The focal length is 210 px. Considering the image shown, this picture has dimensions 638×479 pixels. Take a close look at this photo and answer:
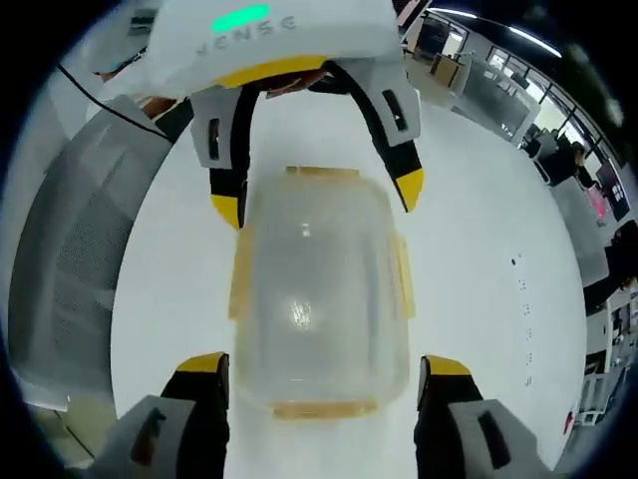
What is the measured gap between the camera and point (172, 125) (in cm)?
44.8

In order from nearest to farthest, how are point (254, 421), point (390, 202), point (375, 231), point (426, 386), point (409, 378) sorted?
1. point (426, 386)
2. point (254, 421)
3. point (409, 378)
4. point (375, 231)
5. point (390, 202)

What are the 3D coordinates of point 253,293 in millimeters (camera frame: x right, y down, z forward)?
(-65, 38, 194)

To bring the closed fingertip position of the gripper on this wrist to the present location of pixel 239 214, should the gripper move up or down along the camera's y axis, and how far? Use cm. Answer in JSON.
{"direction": "up", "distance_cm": 8.7}

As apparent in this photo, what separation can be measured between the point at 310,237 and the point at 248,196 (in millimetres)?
95

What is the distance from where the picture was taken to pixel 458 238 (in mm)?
245

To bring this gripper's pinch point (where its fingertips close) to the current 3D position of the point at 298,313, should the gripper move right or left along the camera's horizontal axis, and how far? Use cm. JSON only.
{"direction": "left", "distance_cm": 3.2}

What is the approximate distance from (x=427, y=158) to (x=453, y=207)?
0.106 metres

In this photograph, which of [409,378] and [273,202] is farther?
[273,202]

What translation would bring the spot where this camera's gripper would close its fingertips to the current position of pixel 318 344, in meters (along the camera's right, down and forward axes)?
(-0.013, 0.027, 0.053)

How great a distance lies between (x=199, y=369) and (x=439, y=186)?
0.358 m

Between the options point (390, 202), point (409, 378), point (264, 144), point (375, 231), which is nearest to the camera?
point (409, 378)

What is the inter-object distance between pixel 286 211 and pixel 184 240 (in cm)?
12.7

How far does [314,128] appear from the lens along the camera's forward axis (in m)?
0.305

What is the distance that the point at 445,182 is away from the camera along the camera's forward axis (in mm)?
287

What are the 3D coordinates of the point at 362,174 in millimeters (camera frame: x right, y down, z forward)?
(57, -111, 269)

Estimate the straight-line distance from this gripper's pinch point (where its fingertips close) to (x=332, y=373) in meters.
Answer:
0.069

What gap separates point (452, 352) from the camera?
18.5cm

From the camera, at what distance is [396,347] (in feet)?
0.607

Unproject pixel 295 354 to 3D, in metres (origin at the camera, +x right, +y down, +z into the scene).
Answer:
(-0.023, 0.091, 0.176)

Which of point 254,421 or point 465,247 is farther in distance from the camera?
point 465,247

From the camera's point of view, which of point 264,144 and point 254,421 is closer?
point 254,421

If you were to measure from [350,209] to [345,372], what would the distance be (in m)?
0.178

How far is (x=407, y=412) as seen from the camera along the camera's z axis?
0.516ft

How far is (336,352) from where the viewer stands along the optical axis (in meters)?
0.180

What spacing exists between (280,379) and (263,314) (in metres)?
0.064

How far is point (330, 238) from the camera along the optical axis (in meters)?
0.225
